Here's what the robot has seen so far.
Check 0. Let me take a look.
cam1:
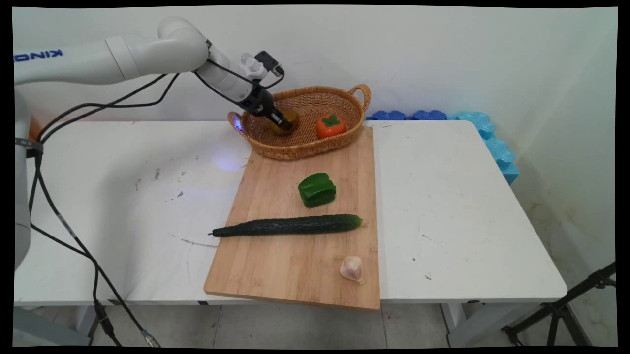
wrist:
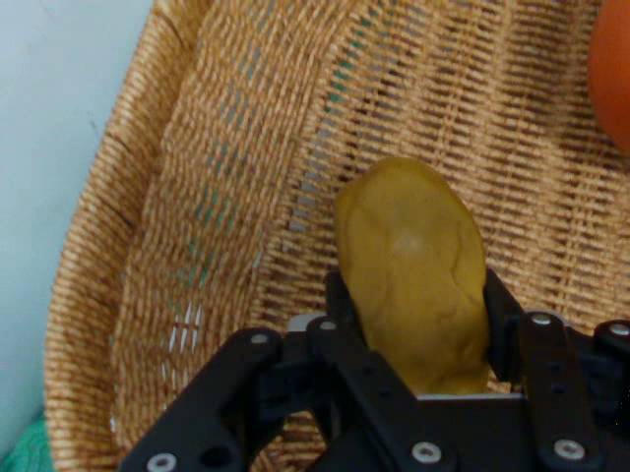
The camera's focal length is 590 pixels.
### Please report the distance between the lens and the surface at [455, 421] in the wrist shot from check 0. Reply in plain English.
The surface at [455, 421] in the wrist shot from check 0 has a depth from the camera of 4.4 in.

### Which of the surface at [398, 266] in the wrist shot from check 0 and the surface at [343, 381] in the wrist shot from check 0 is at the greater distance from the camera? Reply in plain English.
Checking the surface at [398, 266] in the wrist shot from check 0 against the surface at [343, 381] in the wrist shot from check 0, the farther from the camera turns out to be the surface at [398, 266] in the wrist shot from check 0.

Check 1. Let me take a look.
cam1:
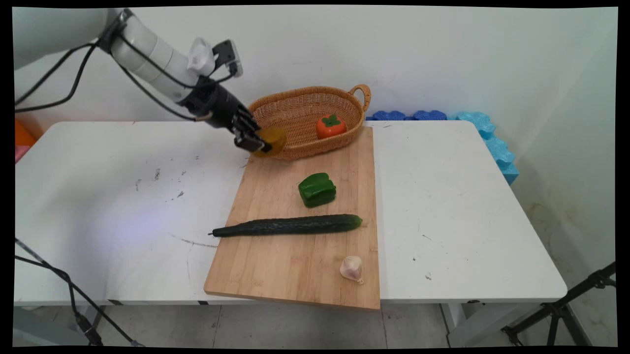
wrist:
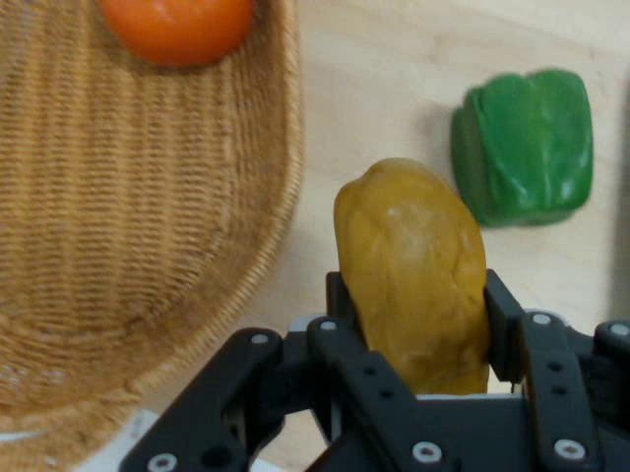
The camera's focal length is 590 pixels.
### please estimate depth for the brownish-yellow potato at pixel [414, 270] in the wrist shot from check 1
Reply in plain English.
From the look of it, the brownish-yellow potato at pixel [414, 270] in the wrist shot from check 1 is 6.6 in from the camera.

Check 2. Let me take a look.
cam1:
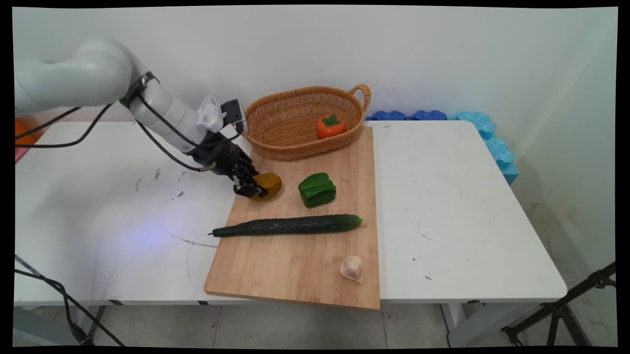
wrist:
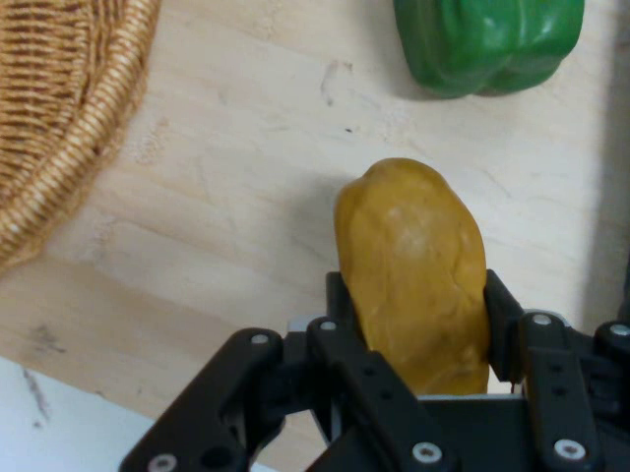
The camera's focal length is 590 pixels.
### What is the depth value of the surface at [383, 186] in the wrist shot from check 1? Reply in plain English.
Relative to the camera, the surface at [383, 186] in the wrist shot from check 1 sits at a depth of 7.1 in.

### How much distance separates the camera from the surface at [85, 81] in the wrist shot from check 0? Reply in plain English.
The range from the camera to the surface at [85, 81] in the wrist shot from check 0 is 13.4 in.

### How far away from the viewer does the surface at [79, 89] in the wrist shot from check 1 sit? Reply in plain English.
The camera sees the surface at [79, 89] in the wrist shot from check 1 at a depth of 15.2 in.

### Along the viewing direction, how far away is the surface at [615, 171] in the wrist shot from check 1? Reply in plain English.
The surface at [615, 171] in the wrist shot from check 1 sits 14.2 in from the camera.

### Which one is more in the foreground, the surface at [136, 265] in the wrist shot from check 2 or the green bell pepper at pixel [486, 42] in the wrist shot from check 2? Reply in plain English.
Weighing the surface at [136, 265] in the wrist shot from check 2 against the green bell pepper at pixel [486, 42] in the wrist shot from check 2 for camera distance, the nearer is the green bell pepper at pixel [486, 42] in the wrist shot from check 2.

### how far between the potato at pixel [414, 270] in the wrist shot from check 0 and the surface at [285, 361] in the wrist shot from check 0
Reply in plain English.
The straight-line distance between the potato at pixel [414, 270] in the wrist shot from check 0 and the surface at [285, 361] in the wrist shot from check 0 is 1.9 in.

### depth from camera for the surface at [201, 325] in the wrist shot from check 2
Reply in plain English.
Seen from the camera, the surface at [201, 325] in the wrist shot from check 2 lies at a depth of 9.9 in.

